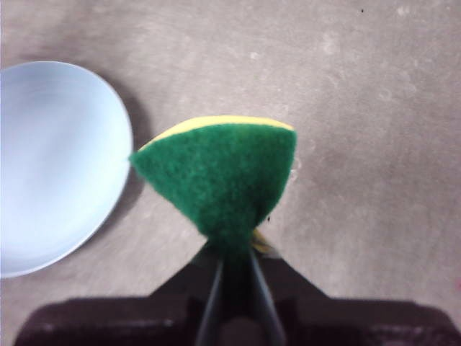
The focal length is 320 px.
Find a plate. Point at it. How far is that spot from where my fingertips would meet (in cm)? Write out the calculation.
Where the fingertips would meet: pixel (235, 234), depth ≈ 13.4 cm
Plate: pixel (68, 137), depth ≈ 31.6 cm
Ahead = object depth - fingertip depth = 31.6 - 13.4 = 18.2 cm
Right of the fingertips ≈ -16.3 cm
Down from the fingertips ≈ -6.0 cm
Straight-line distance = √(ahead² + right² + down²) = √(18.2² + (-16.3)² + (-6.0)²) = 25.2 cm
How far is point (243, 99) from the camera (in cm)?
31.9
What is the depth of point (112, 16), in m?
0.362
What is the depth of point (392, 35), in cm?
32.7
